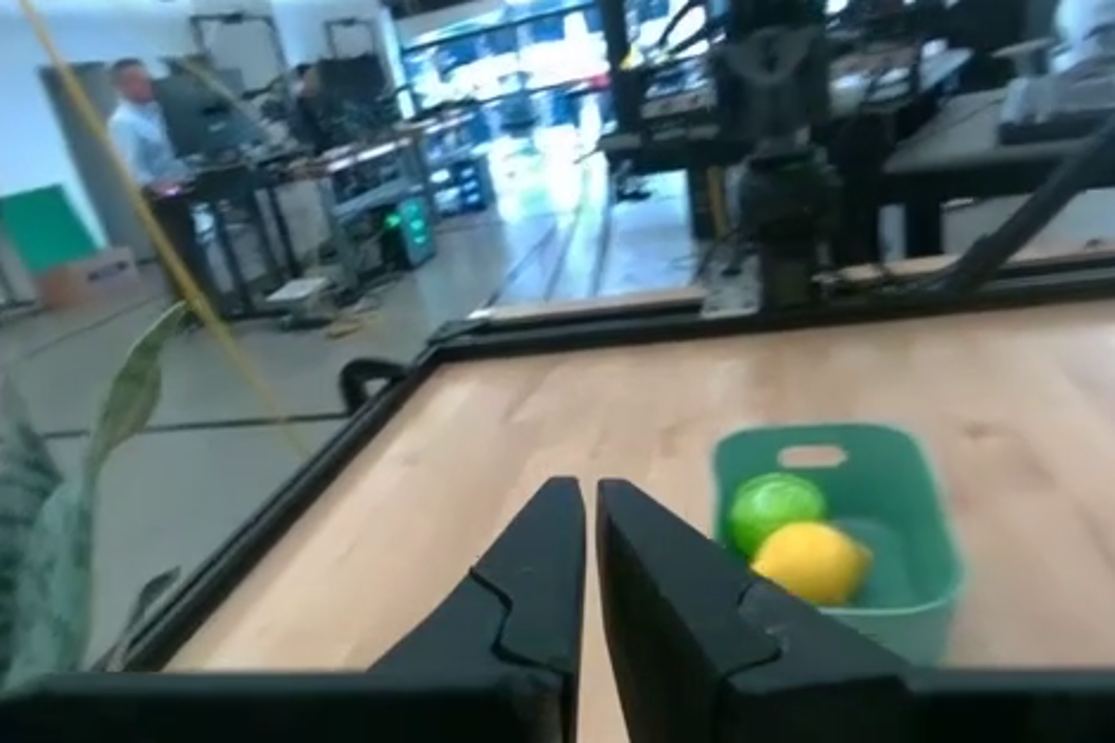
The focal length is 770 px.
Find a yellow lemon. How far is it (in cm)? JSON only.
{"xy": [810, 559], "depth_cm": 34.5}
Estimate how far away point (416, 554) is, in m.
0.489
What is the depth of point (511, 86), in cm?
480.7
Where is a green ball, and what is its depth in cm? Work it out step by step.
Location: (779, 499)
Edges: (729, 530), (815, 484)
Size in pixels = sqrt((815 - 729)^2 + (530 - 484)^2) = 98 px
Real size ≈ 5.1 cm
Distance from the camera = focal length * real size / size in pixels = 770 * 5.1 / 98 = 40.1 cm
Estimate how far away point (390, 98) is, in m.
4.824
